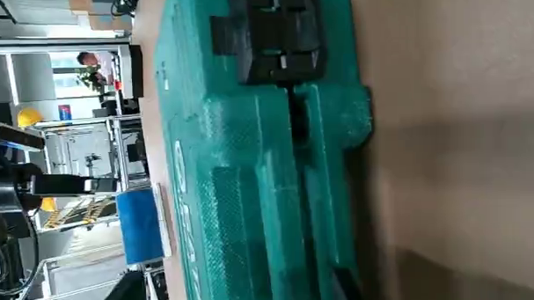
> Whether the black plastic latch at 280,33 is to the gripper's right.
yes
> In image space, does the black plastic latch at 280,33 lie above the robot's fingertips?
Yes.
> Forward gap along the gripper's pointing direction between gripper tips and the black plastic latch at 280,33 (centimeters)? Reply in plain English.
Measured along the approach axis, the fingertips are short of the black plastic latch at 280,33 by 1.4 centimeters.
